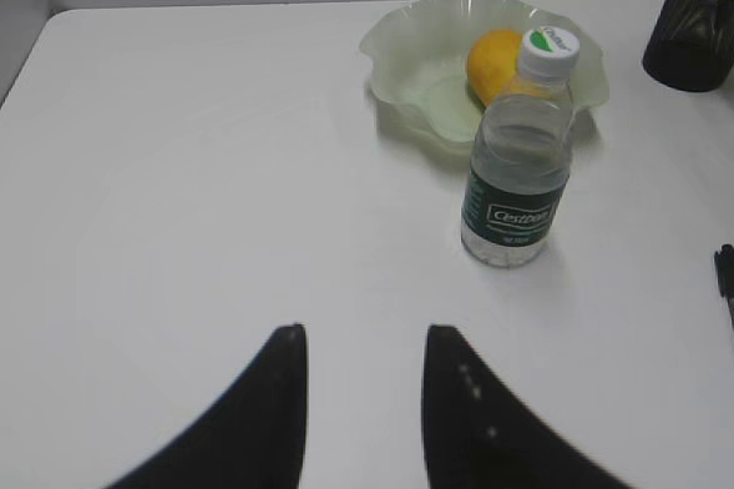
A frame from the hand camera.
Question: How far apart sideways are the gripper tips and the bottle, and in what direction?
A: 9.9 cm to the right B: 9.9 cm to the left
Answer: A

Question: Distance from the end of the fingers to the black pen, please.
A: 40.7 cm B: 58.2 cm C: 83.3 cm
Answer: A

Question: What advance is still needed to bring the fingertips level with the bottle?
A: 16.2 cm B: 25.5 cm
Answer: B

